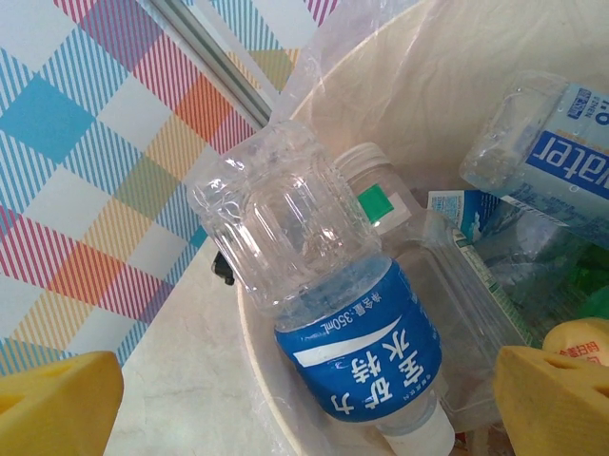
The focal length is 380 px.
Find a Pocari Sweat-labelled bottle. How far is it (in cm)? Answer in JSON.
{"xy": [273, 201], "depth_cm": 15.4}
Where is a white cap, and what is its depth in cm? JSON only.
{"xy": [366, 156], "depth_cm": 22.5}
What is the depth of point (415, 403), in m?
0.145
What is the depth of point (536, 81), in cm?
17.6
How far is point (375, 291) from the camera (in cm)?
14.4
